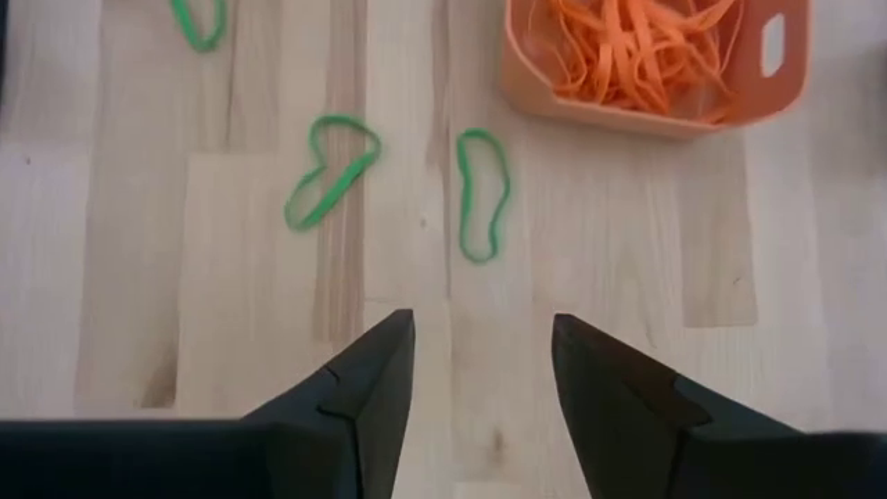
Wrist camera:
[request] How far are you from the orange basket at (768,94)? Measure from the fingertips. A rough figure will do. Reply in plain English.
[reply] 23 centimetres from the fingertips.
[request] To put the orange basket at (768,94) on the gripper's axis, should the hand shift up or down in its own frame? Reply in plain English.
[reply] You'd move up.
